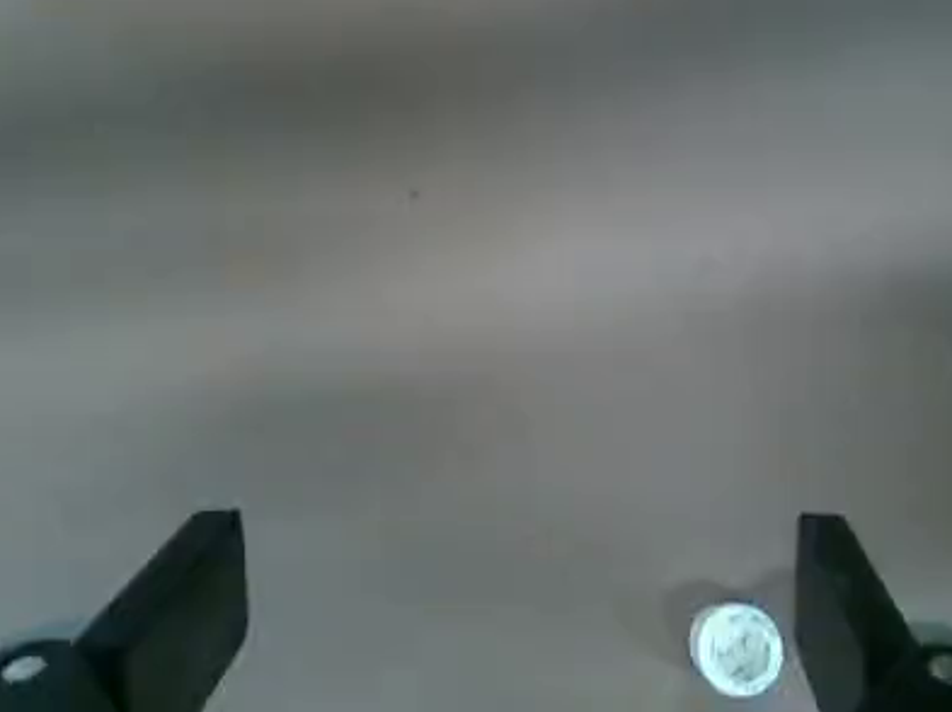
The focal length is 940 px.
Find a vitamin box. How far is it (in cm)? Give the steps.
Pixel: (737, 650)
Edges: (689, 650), (783, 650)
Size in pixels = 783 - 689 = 94 px
True size ≈ 3.7 cm
Distance from the camera = focal length * true size / size in pixels = 940 * 3.7 / 94 = 37.0 cm
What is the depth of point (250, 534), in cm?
42.3
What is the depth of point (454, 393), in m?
0.444
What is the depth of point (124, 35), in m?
0.513
